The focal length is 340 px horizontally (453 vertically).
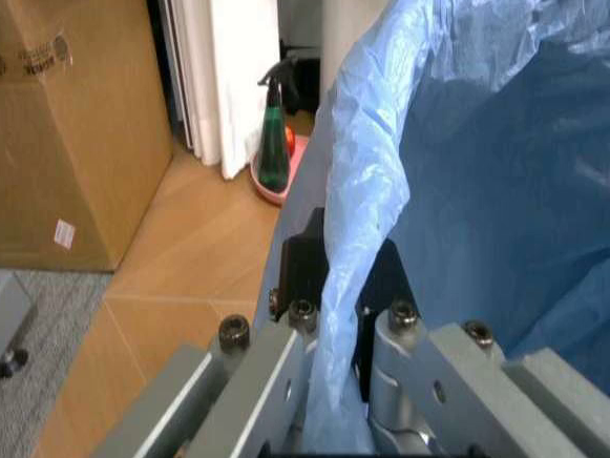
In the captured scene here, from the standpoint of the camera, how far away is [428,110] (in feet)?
0.504

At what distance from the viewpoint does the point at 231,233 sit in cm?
72.5

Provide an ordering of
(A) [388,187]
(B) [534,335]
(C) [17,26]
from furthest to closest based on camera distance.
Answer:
(C) [17,26], (B) [534,335], (A) [388,187]

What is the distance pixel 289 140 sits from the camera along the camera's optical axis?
0.818 m

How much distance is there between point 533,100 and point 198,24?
0.686m

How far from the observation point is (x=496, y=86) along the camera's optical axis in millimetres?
141

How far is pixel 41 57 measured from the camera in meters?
0.459

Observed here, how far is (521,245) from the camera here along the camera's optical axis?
21.2cm

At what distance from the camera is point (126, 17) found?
25.25 inches

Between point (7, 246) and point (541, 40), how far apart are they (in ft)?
2.660

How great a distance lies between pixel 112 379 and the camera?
526 millimetres

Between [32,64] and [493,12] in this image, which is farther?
[32,64]

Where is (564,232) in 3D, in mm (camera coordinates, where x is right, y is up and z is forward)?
(153, -2, 198)

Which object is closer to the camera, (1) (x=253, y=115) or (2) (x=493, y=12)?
(2) (x=493, y=12)

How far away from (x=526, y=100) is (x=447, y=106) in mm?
46

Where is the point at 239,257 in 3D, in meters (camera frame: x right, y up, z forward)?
(-0.132, -0.044, 0.685)

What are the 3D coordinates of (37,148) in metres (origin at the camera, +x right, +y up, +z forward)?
(-0.410, 0.092, 0.513)

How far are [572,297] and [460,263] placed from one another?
2.58 inches

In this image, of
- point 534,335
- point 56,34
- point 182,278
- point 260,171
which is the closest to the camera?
point 534,335

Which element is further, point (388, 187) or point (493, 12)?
point (493, 12)

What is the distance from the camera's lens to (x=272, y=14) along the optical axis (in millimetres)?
746

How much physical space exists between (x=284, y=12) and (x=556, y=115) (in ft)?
3.658

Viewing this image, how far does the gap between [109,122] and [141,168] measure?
120 millimetres
